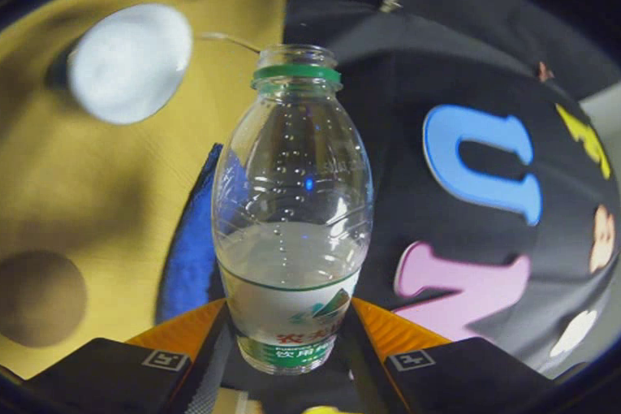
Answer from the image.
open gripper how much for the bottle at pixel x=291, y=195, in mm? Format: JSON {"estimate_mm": 61}
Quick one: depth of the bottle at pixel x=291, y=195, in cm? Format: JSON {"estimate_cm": 8.6}
